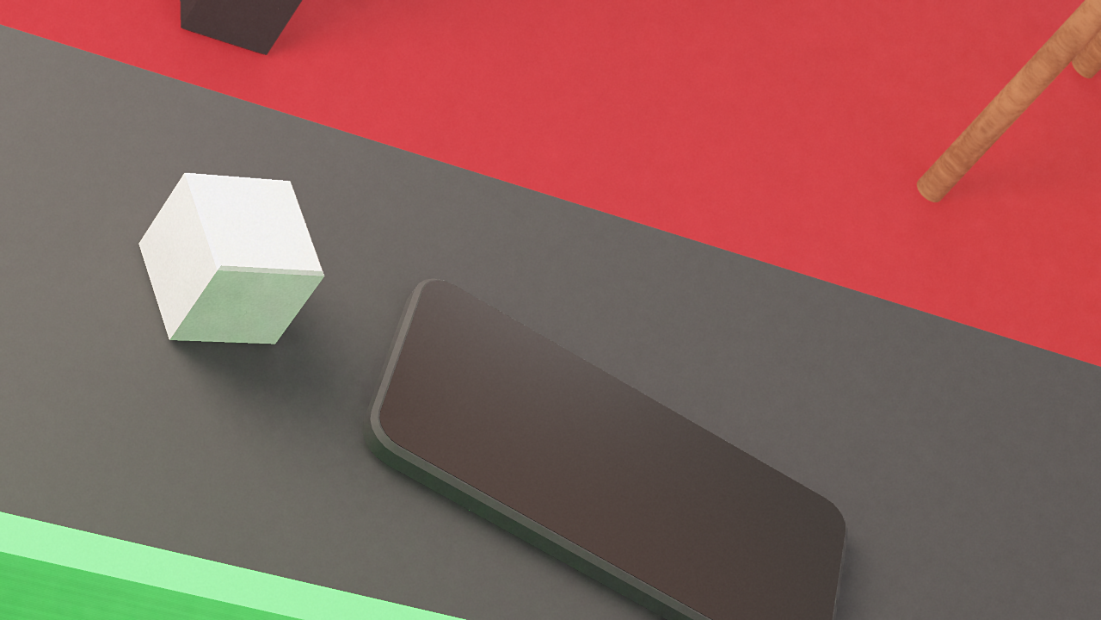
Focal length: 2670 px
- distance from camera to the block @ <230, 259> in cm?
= 69.8
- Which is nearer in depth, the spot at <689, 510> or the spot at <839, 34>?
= spot at <689, 510>
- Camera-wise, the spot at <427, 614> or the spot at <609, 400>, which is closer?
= spot at <427, 614>
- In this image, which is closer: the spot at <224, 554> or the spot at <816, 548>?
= spot at <224, 554>
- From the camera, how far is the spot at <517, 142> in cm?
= 222.3
